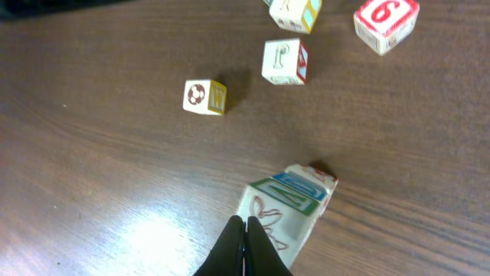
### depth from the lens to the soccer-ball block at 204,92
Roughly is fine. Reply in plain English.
Somewhere near 24cm.

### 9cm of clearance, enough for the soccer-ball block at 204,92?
yes

